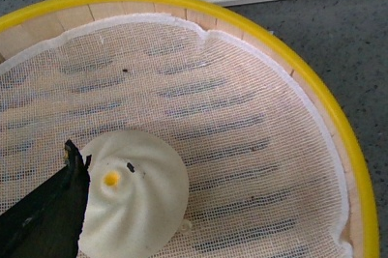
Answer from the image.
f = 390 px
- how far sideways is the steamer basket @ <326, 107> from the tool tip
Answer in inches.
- Looks like 1.7 in right.
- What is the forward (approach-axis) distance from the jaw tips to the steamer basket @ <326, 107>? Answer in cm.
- The steamer basket @ <326, 107>: 7.0 cm.
